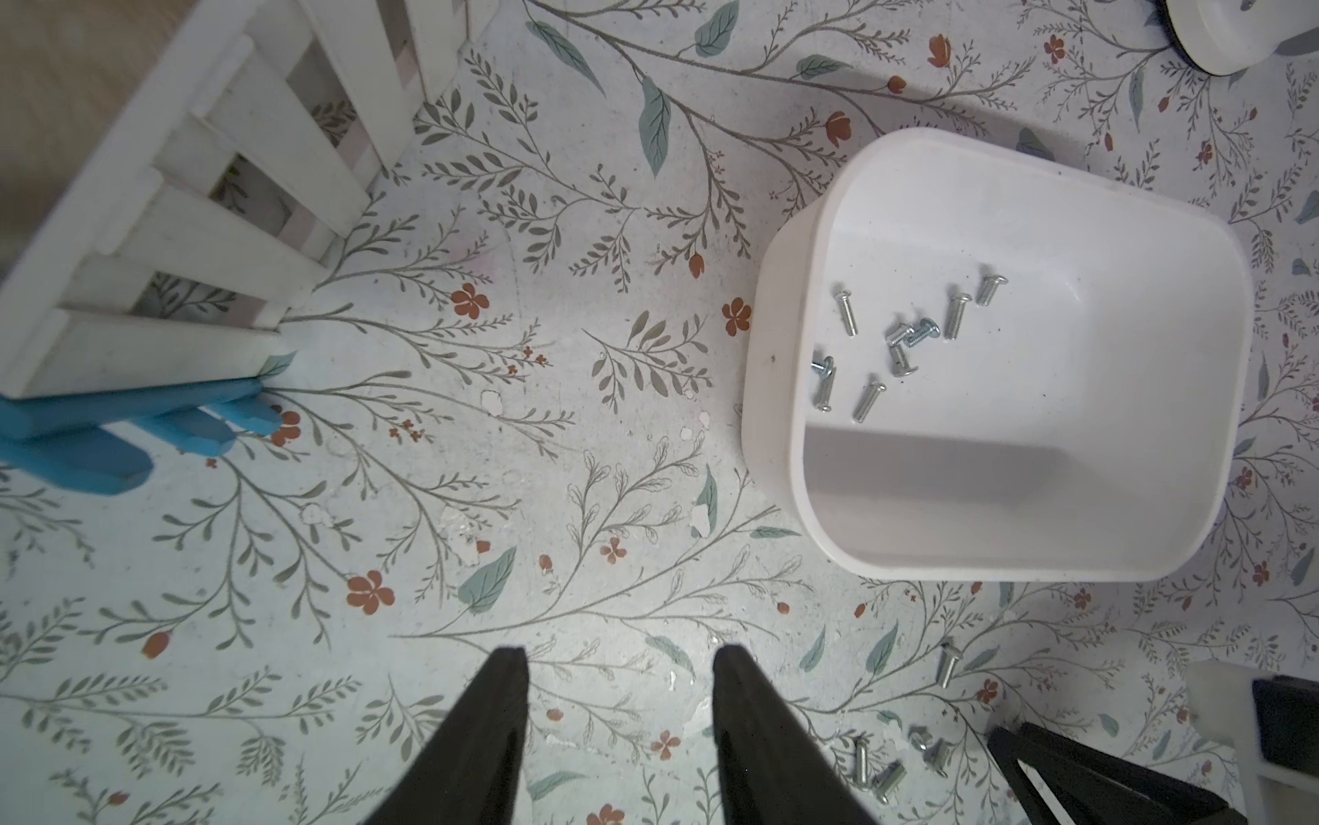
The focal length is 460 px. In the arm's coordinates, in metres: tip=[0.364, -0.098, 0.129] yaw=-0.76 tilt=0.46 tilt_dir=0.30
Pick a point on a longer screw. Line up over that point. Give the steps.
Longer screw: pixel (886, 783)
Where the gripper would land: (567, 505)
Error right in the image: about 0.185 m
Error up in the image: about -0.167 m
Image right, in the arm's axes = (cos(yaw), sin(yaw)) = (cos(-0.76), sin(-0.76)) = (0.725, -0.689)
Image up, in the arm's axes = (-sin(yaw), cos(yaw)) = (0.689, 0.725)
Move = error right * image right + error up * image up = 0.185 * (0.725, -0.689) + (-0.167) * (0.689, 0.725) = (0.019, -0.249) m
Goal = tip + move = (0.364, -0.098) + (0.019, -0.249) = (0.383, -0.347) m
Distance to move = sqrt(0.019^2 + (-0.249)^2) = 0.250 m
Lined up already (within 0.02 m)? 0.250 >= 0.02, so no
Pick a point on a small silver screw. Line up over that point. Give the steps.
Small silver screw: pixel (959, 296)
Where the gripper would land: (567, 505)
Error right in the image: about 0.211 m
Error up in the image: about 0.096 m
Image right, in the arm's axes = (cos(yaw), sin(yaw)) = (cos(-0.76), sin(-0.76)) = (0.725, -0.689)
Image up, in the arm's axes = (-sin(yaw), cos(yaw)) = (0.689, 0.725)
Move = error right * image right + error up * image up = 0.211 * (0.725, -0.689) + 0.096 * (0.689, 0.725) = (0.219, -0.076) m
Goal = tip + move = (0.364, -0.098) + (0.219, -0.076) = (0.583, -0.174) m
Distance to move = sqrt(0.219^2 + (-0.076)^2) = 0.232 m
Lined up already (within 0.02 m)? 0.232 >= 0.02, so no
